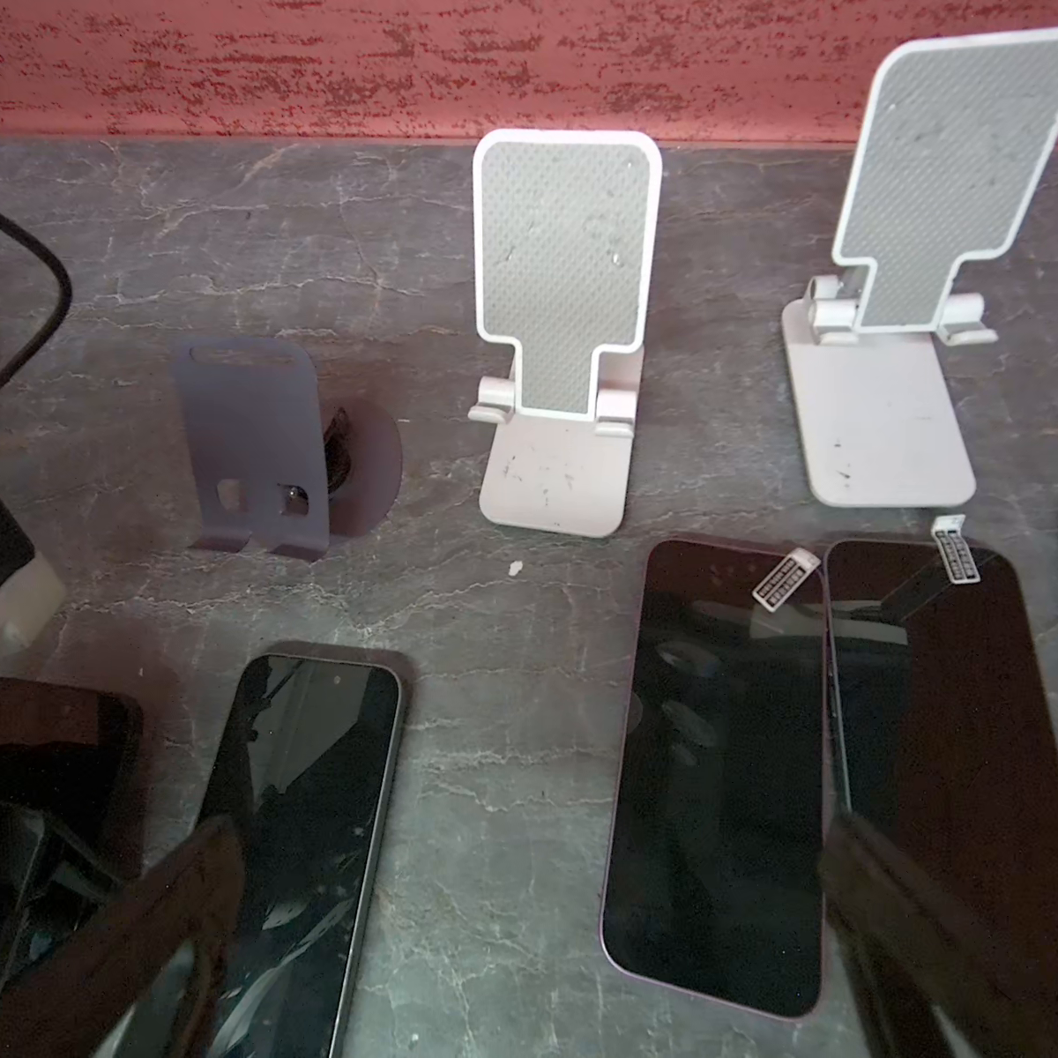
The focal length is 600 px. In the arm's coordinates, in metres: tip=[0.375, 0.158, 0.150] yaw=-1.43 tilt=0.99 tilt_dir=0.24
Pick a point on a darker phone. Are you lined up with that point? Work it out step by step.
Darker phone: at (711, 897)
Where the gripper would land if lowered vertically: (575, 873)
Offset right in the image ≈ 0.046 m
Offset up in the image ≈ -0.006 m
Image right, in the arm's axes = (cos(yaw), sin(yaw)) = (cos(-1.43), sin(-1.43)) = (0.140, -0.990)
Image up, in the arm's axes = (-sin(yaw), cos(yaw)) = (0.990, 0.140)
Move = offset right × image right + offset up × image up = 0.046 × (0.140, -0.990) + (-0.006) × (0.990, 0.140) = (0.001, -0.046) m
Target = tip + move = (0.375, 0.158) + (0.001, -0.046) = (0.376, 0.112) m
Distance to move = √(0.001² + (-0.046)²) = 0.046 m
Lined up (within 0.02 m)? 0.046 ≥ 0.02, so no
